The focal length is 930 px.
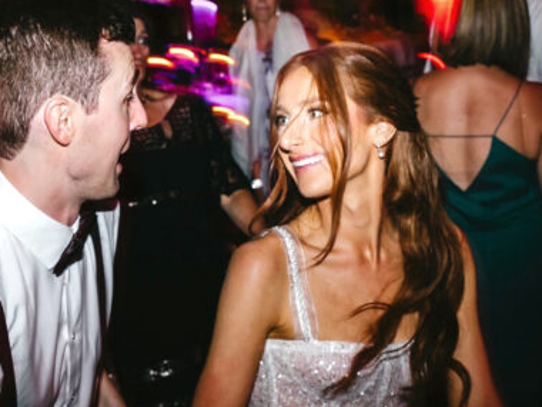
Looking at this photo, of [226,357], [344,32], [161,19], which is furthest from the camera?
[344,32]

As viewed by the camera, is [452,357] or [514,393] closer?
[452,357]

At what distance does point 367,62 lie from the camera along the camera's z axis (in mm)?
1661

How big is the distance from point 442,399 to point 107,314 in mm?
1539

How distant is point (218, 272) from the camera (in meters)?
2.76

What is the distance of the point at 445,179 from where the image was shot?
2.92 meters

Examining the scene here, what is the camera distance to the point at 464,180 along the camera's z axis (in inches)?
113

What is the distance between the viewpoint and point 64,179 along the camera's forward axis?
60.5 inches

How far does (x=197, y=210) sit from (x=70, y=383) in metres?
1.15

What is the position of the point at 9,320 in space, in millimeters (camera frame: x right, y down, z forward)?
(-410, 183, 1441)

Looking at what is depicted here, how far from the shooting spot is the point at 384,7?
21.0 feet

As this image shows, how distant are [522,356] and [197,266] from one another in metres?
1.01

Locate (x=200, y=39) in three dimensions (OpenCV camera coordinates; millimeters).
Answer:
(-359, -828, 4702)

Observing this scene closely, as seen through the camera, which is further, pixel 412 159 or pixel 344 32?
pixel 344 32

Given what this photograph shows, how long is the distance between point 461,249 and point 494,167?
121 cm

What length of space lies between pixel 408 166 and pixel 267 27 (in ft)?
8.33

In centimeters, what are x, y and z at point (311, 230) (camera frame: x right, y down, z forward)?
(7, 5, 159)

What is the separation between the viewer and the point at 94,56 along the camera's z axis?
1.54m

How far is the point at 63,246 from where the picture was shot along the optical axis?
1.56 metres

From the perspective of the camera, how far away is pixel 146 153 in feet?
8.58

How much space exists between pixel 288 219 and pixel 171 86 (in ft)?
3.89

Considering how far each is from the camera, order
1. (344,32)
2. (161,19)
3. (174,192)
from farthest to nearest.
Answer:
(344,32), (161,19), (174,192)
